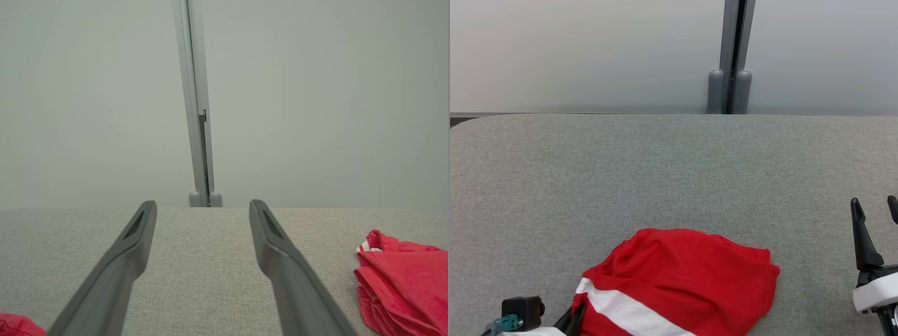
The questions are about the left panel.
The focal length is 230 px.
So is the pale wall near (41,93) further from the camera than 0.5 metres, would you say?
Yep
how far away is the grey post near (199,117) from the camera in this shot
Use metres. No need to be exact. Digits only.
0.70
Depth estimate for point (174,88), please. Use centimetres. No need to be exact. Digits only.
67
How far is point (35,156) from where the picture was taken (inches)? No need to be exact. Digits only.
30
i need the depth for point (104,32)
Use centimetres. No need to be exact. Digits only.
62
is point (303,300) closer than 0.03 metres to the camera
Nope
